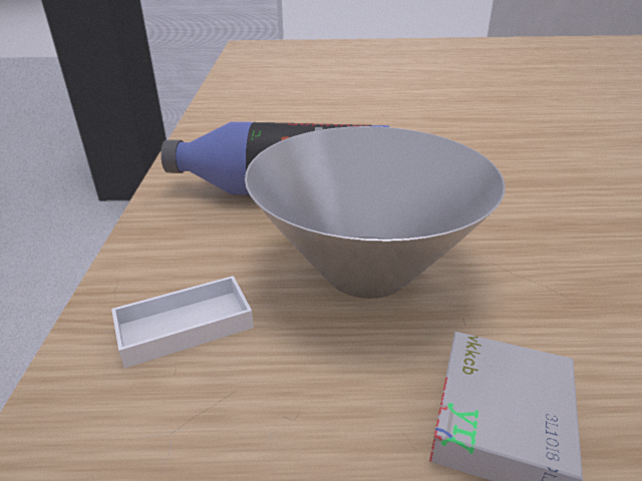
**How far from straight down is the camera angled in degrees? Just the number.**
57

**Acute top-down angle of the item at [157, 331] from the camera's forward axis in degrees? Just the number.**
65

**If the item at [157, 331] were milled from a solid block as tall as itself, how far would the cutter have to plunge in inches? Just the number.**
0.5

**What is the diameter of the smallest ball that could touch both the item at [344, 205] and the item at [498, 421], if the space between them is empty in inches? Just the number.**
1.6

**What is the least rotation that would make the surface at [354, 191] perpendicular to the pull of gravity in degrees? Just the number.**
57

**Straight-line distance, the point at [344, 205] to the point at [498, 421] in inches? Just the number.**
7.8

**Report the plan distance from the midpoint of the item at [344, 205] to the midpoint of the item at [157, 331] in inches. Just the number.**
5.1

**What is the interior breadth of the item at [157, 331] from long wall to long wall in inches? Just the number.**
1.4

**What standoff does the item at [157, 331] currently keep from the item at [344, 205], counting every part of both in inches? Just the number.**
1.7

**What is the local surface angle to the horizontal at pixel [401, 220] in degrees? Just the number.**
57

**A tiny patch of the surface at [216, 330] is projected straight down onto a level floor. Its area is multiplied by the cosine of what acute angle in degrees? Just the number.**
90

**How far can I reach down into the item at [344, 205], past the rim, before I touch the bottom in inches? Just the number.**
2.8

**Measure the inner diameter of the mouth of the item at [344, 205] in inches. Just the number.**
6.2

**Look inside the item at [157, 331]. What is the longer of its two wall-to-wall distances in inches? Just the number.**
2.9

